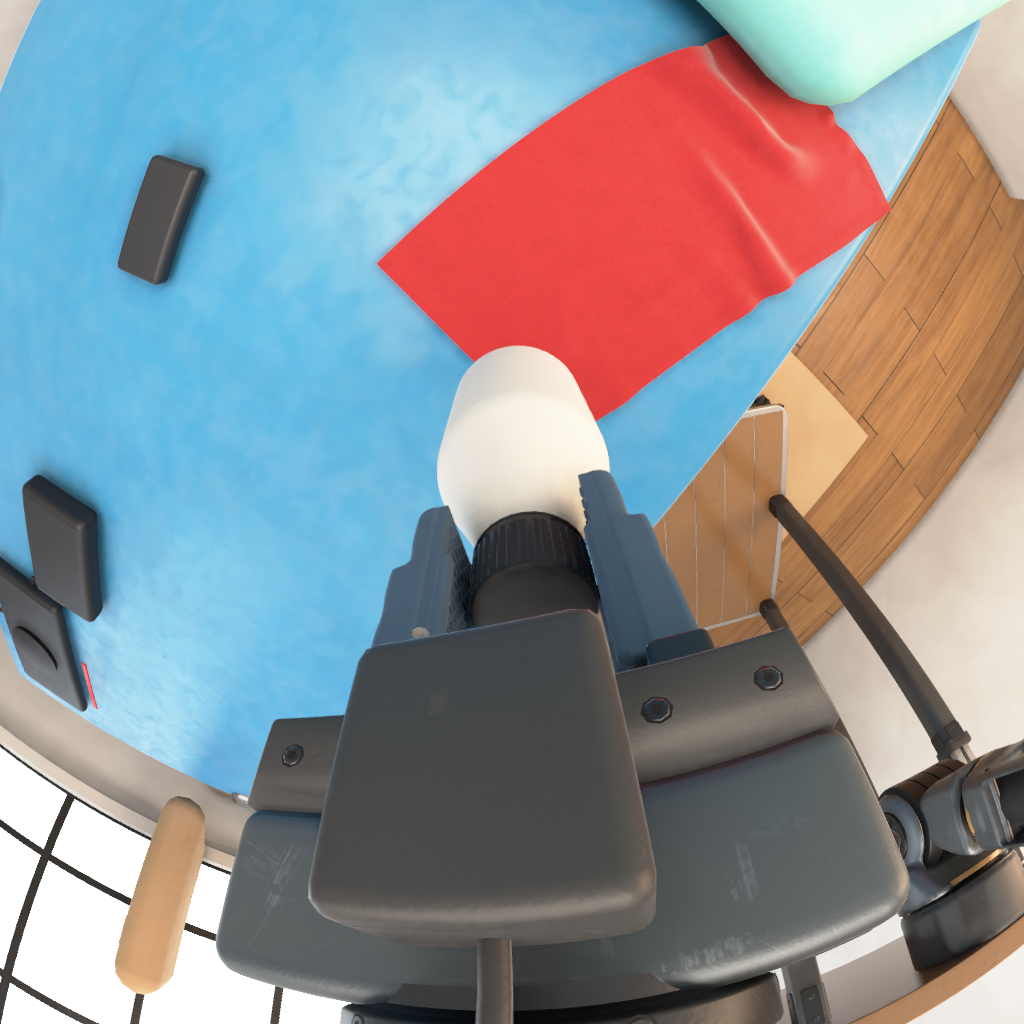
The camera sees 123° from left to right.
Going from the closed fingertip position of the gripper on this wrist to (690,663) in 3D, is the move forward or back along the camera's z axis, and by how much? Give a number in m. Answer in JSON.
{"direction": "back", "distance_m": 0.090}

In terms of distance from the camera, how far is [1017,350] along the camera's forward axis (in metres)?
1.039

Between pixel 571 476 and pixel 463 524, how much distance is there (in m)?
0.044

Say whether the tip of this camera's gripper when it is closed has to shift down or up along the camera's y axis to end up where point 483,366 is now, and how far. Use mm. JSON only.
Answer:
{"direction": "up", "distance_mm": 80}

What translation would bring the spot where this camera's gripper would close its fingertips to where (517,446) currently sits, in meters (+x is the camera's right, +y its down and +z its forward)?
(-0.001, -0.027, 0.011)

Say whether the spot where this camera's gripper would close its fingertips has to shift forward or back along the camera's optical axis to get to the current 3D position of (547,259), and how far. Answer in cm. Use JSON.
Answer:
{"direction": "forward", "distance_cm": 23.0}

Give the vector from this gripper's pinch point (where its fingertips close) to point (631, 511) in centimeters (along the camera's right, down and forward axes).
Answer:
(13.3, -0.5, 37.7)

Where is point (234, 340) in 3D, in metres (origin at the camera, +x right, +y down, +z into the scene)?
(-0.287, -0.177, 0.414)

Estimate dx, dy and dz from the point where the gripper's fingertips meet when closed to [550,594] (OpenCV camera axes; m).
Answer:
(0.007, 0.019, -0.027)

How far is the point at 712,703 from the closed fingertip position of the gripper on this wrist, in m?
0.103

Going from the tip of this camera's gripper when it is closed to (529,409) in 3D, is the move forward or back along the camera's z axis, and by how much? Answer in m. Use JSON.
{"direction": "forward", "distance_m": 0.021}

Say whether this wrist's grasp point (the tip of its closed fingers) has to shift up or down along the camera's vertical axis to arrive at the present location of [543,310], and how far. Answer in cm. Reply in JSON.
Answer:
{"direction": "up", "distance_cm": 19.0}

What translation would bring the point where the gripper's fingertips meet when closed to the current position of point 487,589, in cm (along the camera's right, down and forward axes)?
(-1.0, 1.7, -2.9)

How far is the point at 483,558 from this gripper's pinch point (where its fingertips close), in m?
0.026

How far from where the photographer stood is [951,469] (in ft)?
4.337

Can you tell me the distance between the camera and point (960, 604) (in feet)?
3.788

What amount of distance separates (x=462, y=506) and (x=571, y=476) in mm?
41

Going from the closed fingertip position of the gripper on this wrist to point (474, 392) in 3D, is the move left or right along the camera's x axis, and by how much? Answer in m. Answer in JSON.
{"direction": "left", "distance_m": 0.020}

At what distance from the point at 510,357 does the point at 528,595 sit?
0.490 ft

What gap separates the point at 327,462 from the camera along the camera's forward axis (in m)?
0.493
